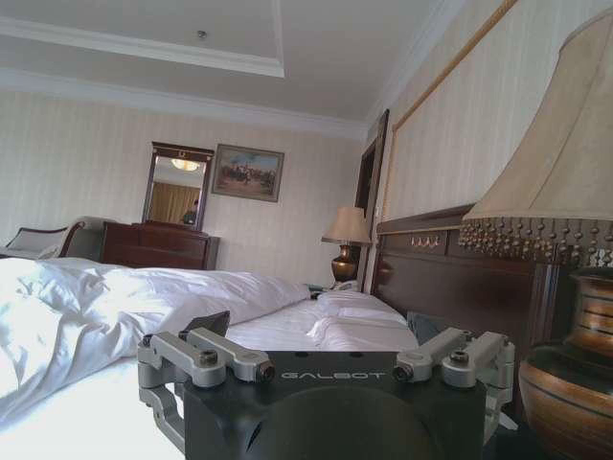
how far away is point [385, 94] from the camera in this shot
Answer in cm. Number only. 352.6
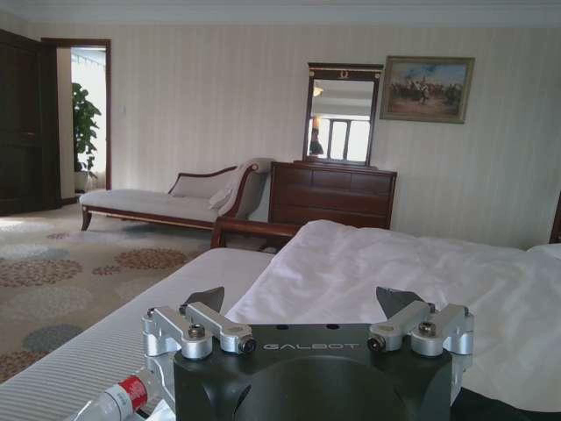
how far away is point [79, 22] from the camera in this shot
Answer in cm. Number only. 399.5
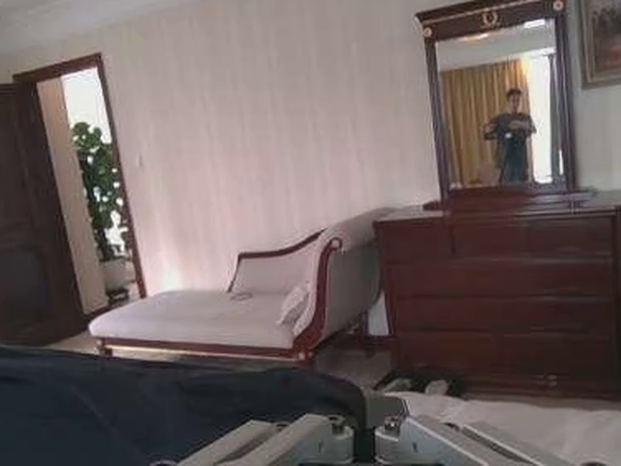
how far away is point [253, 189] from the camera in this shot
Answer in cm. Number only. 417.5
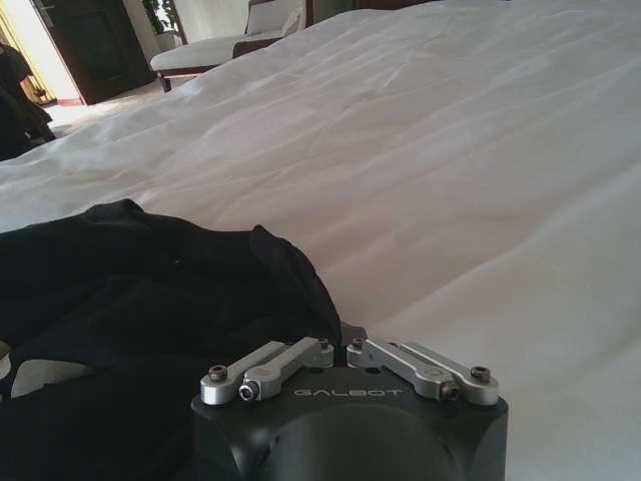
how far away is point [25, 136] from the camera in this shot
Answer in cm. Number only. 273.6
